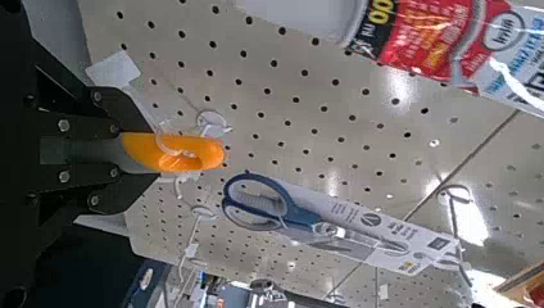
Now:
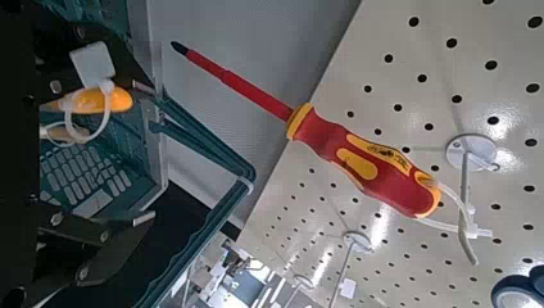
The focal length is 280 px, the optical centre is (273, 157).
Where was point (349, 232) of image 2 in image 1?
[193, 208]
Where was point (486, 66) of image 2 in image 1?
[179, 65]
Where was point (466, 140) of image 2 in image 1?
[203, 116]
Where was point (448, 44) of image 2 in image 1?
[151, 56]
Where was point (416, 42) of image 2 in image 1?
[134, 60]
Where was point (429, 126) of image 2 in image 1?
[180, 113]
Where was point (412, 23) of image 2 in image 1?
[124, 47]
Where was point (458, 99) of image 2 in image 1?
[181, 90]
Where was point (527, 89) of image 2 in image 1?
[208, 74]
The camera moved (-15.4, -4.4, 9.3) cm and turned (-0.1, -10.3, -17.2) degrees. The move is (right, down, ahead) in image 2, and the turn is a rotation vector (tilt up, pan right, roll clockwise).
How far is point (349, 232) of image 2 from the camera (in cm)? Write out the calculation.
Match in image 1: (193, 208)
Lens distortion: small
Without the rotation = (193, 208) rotated by (0.1, 10.3, 17.2) degrees = (234, 188)
Disparity in x = 234 - 349 = -115 px
Pixels from centre = 234 - 273 = -39 px
Depth = (focal length * move right - pixels from centre * move ahead) / disparity = (280 * (-15.4) - (-39) * 9.3) / (-115) = (-4312 - (-362.7)) / (-115) = -3949.3 / (-115) = 34.3 cm
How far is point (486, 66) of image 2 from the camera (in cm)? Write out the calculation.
Match in image 1: (179, 65)
Lens distortion: small
Without the rotation = (179, 65) rotated by (0.1, 10.3, 17.2) degrees = (262, 52)
Disparity in x = 262 - 486 = -224 px
Pixels from centre = 262 - 273 = -11 px
Depth = (focal length * move right - pixels from centre * move ahead) / disparity = (280 * (-15.4) - (-11) * 9.3) / (-224) = (-4312 - (-102.3)) / (-224) = -4209.7 / (-224) = 18.8 cm
